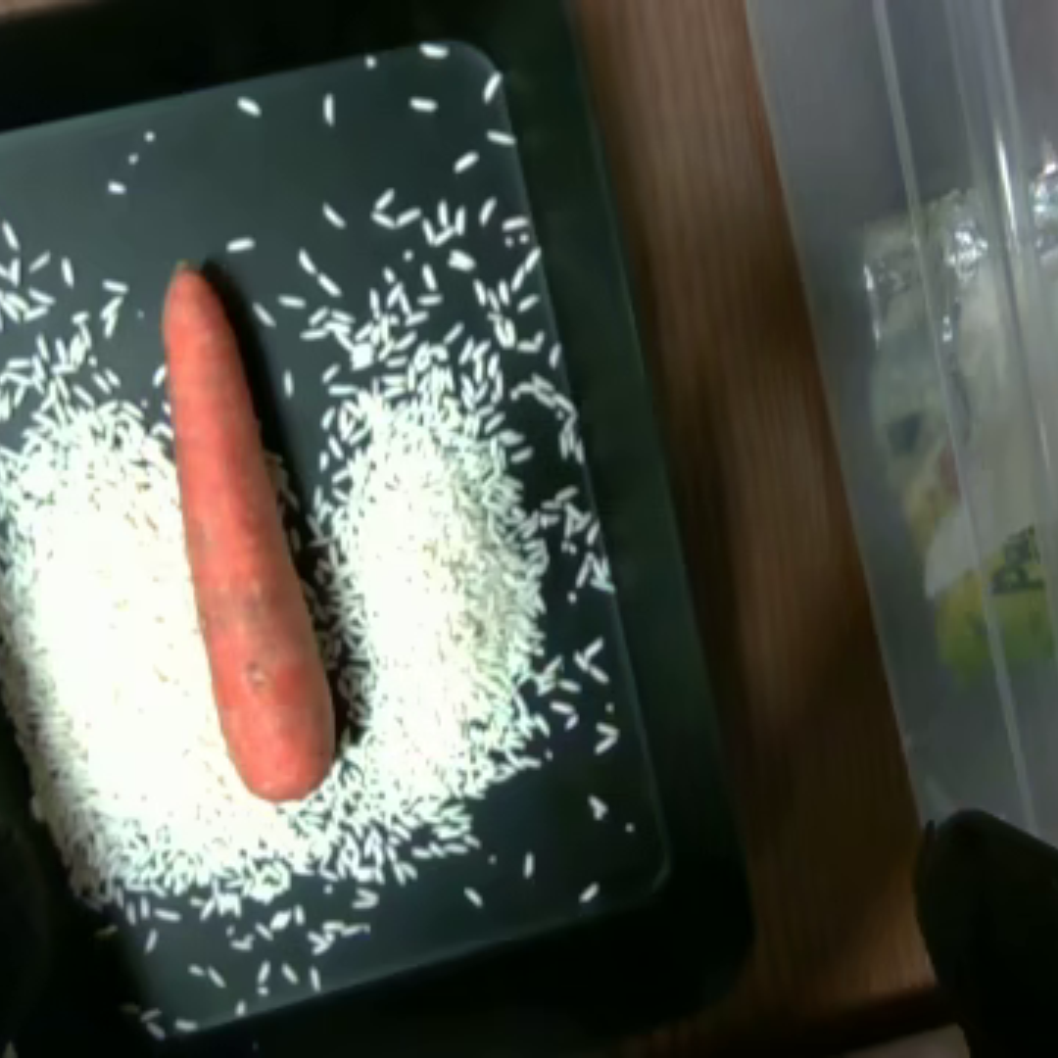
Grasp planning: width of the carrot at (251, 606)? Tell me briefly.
About 2 cm.
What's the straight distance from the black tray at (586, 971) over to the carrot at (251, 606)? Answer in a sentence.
It's about 15 cm.
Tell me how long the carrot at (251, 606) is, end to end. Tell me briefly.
Estimated 14 cm.
